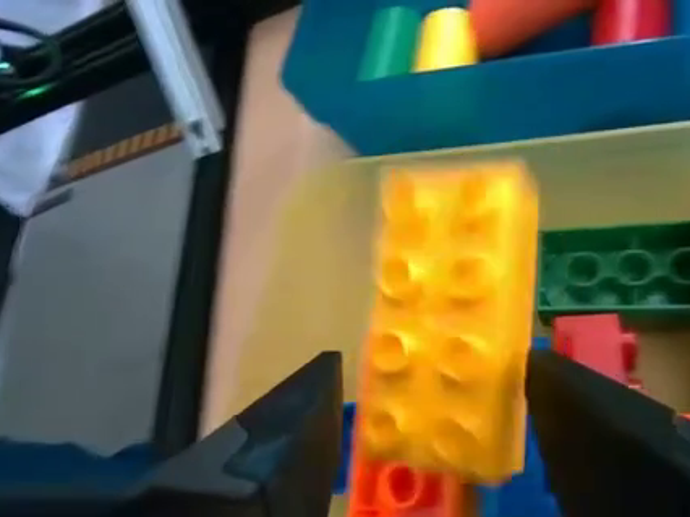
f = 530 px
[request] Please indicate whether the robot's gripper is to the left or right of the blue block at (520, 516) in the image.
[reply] Left.
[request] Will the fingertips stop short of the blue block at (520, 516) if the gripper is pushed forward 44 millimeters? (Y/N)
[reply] N.
